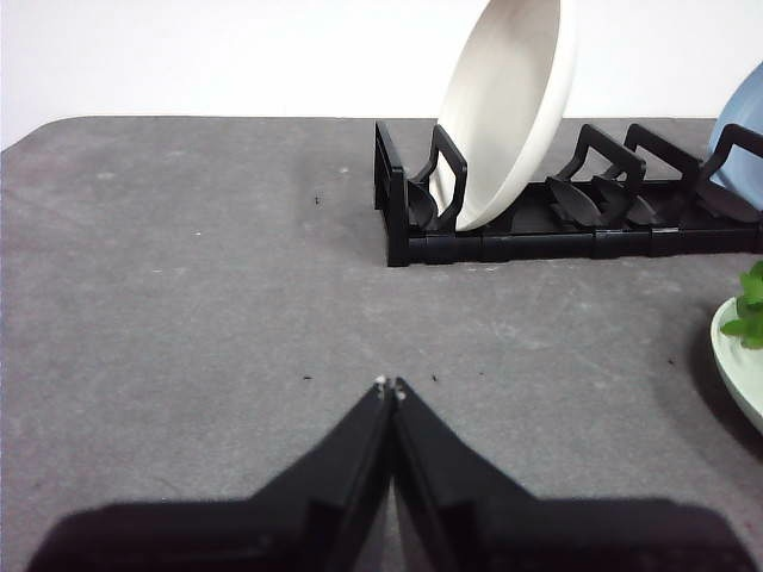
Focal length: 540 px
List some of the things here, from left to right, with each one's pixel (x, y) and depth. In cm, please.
white plate: [503, 106]; 43.9 cm
black dish rack: [619, 212]; 43.5 cm

